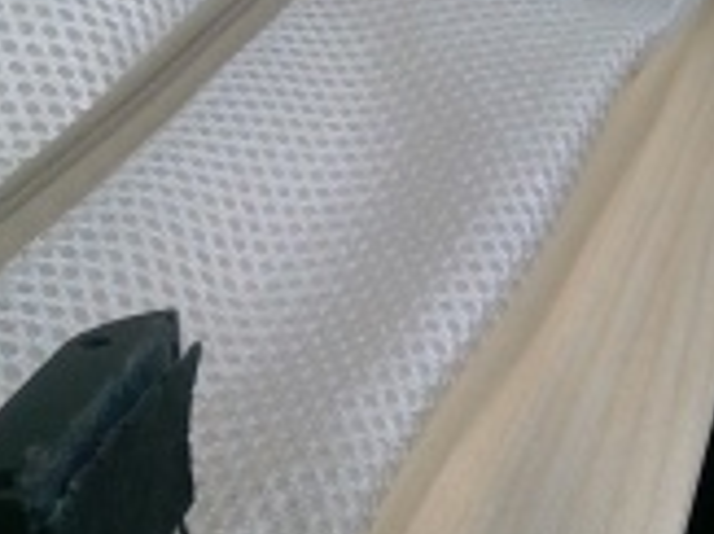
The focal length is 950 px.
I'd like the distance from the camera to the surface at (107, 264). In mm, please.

162

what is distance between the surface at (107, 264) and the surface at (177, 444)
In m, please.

0.071

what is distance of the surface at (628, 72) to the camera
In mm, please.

226

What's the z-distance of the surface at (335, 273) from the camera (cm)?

17.1

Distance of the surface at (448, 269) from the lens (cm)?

17.5

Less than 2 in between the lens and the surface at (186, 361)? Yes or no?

no

